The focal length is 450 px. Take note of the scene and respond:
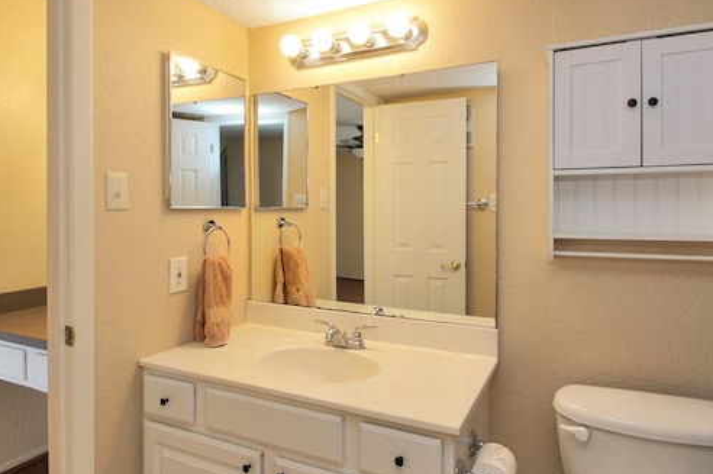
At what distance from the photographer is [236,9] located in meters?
1.84

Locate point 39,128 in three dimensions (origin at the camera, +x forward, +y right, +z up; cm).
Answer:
(231, -160, 55)

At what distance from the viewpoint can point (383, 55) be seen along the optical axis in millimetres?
1765

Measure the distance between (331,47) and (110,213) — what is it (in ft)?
3.39

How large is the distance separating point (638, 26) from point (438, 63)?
2.13 feet

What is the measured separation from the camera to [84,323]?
1432 mm

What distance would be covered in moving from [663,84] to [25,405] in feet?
10.0

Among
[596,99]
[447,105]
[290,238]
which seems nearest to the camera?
[596,99]

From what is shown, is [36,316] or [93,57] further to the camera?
[36,316]

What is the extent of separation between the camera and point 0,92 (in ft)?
6.98

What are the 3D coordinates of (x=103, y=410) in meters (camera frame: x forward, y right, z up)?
(1.51, -0.82, -0.56)

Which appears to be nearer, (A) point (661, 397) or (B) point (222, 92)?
(A) point (661, 397)

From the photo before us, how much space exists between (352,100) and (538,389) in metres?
1.28

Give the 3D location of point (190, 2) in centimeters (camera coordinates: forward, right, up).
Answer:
(174, -64, 91)

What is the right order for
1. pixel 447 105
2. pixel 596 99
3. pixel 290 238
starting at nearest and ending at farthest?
pixel 596 99, pixel 447 105, pixel 290 238

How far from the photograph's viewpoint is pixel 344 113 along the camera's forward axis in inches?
73.0

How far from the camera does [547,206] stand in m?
1.53

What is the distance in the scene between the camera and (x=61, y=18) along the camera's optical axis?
4.48ft

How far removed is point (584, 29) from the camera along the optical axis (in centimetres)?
146

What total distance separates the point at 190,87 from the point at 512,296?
1434mm

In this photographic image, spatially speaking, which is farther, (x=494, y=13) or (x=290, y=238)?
(x=290, y=238)

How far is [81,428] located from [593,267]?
172cm

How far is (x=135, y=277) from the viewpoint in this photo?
5.18 ft
